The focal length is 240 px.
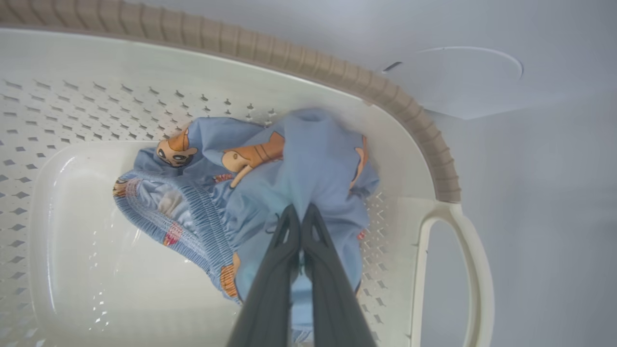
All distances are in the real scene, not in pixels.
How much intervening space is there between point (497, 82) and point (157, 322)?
358 millimetres

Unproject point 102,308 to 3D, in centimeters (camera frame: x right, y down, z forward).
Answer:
(-17.5, 12.1, 19.3)

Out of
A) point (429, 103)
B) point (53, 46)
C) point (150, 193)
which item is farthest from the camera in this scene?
point (429, 103)

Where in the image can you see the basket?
[337, 72]

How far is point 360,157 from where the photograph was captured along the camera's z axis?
4.82 inches

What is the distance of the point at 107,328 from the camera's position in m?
0.193

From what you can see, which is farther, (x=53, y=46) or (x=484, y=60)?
(x=484, y=60)

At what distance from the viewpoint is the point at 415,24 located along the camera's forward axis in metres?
0.126

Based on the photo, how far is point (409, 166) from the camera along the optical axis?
0.127m

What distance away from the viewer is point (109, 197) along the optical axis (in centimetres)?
19.4

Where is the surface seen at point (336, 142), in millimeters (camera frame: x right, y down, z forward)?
(14, -12, 113)

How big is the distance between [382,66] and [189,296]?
0.257 metres

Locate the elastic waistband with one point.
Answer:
(193, 217)

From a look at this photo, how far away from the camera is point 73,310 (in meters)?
0.186

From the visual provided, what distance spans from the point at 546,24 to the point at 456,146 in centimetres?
20.5

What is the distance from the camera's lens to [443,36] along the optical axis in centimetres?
13.4

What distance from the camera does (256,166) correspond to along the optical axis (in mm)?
122

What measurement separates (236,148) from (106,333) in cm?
21.2

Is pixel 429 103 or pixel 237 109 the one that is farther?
pixel 429 103
